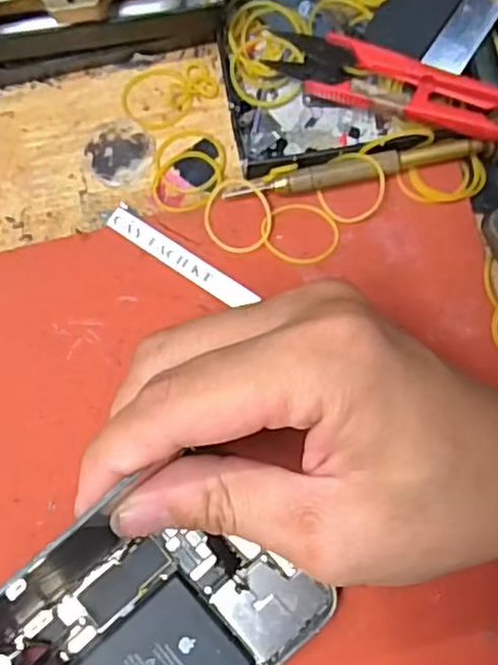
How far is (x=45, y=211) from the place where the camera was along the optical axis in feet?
0.882

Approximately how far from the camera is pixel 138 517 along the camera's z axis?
0.179 m

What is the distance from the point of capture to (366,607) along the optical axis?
0.233 meters

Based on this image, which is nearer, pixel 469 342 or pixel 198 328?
pixel 198 328

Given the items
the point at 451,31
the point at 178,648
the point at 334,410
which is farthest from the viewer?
the point at 451,31

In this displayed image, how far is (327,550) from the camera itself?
0.541ft

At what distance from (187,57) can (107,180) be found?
0.203 feet

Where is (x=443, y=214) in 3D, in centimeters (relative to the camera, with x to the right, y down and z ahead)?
(7.7, -4.7, 25.7)

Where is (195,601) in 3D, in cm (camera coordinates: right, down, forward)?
(-1.9, 9.6, 22.9)

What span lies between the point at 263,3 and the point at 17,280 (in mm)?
148

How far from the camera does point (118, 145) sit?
27.2cm

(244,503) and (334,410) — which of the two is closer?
(334,410)

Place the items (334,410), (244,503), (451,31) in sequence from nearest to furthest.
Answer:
(334,410) → (244,503) → (451,31)

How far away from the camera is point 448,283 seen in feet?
0.827

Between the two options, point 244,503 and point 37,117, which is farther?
point 37,117

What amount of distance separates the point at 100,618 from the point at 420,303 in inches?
6.53

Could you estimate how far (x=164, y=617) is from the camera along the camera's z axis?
228mm

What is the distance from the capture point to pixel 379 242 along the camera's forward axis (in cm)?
25.7

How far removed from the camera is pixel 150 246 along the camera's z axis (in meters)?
0.257

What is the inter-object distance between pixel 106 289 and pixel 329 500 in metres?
0.132

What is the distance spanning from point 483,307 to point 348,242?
58mm

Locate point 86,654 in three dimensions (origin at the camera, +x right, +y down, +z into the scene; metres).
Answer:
(-0.058, 0.114, 0.227)
